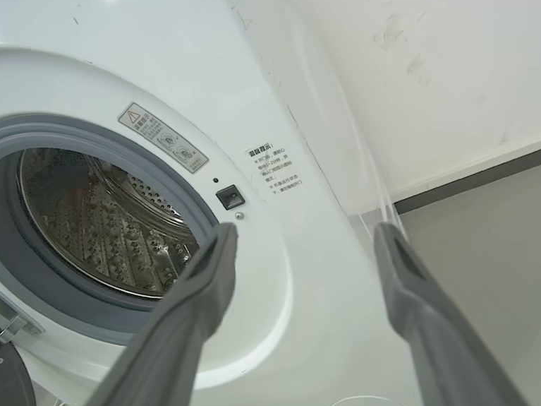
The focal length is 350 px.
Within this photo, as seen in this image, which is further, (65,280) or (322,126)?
(65,280)

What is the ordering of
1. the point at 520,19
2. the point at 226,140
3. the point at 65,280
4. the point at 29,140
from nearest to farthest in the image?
the point at 226,140 < the point at 29,140 < the point at 65,280 < the point at 520,19

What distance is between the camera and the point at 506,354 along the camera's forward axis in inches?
20.92

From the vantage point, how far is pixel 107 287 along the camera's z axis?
59.6cm

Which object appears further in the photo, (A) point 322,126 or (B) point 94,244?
(B) point 94,244

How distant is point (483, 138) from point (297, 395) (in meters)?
0.750

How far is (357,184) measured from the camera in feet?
1.480

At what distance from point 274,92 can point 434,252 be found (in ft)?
2.251

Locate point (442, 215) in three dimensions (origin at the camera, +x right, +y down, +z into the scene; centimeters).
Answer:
(45.8, 3.1, 89.4)

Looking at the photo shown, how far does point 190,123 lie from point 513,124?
844 millimetres

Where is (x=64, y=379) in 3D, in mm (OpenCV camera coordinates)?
(-332, 284, 570)

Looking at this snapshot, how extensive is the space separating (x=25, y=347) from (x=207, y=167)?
0.450m

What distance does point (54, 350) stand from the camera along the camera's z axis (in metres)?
0.559

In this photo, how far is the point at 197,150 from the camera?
1.090 feet

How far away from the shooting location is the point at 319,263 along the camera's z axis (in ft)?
1.159

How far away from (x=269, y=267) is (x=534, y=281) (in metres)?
0.544

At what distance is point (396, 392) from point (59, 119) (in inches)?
20.18

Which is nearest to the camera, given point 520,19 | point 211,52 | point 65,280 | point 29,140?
point 211,52

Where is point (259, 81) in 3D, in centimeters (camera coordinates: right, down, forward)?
(-0.8, -9.2, 26.8)

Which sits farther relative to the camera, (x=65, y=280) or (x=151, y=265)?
(x=151, y=265)

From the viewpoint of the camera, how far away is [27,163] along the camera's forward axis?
0.507 metres

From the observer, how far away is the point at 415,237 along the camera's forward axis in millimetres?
885

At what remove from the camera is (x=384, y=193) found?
75.7 centimetres
